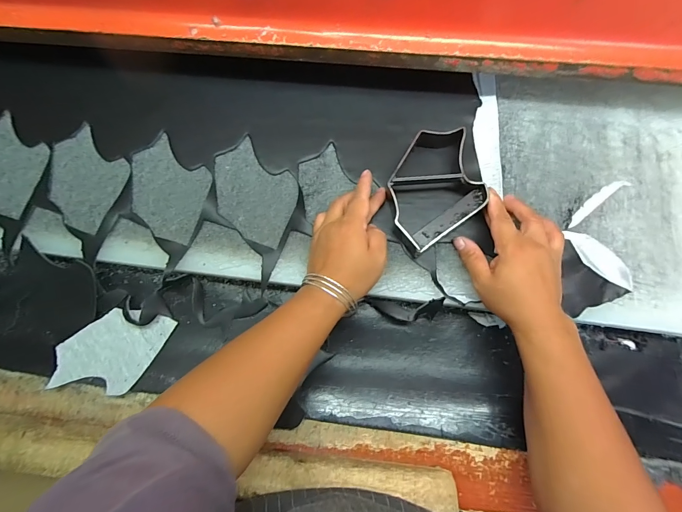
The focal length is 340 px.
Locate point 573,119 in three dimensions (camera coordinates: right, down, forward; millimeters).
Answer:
(291, -172, 423)

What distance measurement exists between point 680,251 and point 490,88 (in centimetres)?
29.2

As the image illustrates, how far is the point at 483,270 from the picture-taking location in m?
0.358

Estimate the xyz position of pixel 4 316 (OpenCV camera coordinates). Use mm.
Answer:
(-417, 74, 417)

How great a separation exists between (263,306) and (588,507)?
1.201 ft

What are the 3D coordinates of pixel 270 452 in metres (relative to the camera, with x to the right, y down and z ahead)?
(-0.076, 0.211, 0.361)

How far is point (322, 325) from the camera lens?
0.318 metres

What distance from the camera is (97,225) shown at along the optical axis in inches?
16.25

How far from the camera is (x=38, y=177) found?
1.407 feet

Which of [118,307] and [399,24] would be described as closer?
[399,24]

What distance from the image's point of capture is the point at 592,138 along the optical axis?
0.418 meters

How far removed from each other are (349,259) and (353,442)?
20.9 cm

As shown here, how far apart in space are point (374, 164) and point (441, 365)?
0.847ft

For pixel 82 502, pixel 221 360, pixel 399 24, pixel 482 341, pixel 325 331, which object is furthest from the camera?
pixel 482 341

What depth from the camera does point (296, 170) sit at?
0.420m

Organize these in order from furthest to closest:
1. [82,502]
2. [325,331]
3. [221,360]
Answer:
[325,331] > [221,360] > [82,502]

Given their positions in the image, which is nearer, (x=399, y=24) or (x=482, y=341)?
(x=399, y=24)

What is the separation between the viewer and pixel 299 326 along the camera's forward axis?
1.007 feet

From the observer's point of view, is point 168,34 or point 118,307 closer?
point 168,34

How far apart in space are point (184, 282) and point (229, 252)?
8.3 cm

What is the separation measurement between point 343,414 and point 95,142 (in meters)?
0.458

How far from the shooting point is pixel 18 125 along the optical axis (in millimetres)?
436

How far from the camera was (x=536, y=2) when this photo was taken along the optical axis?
0.320m
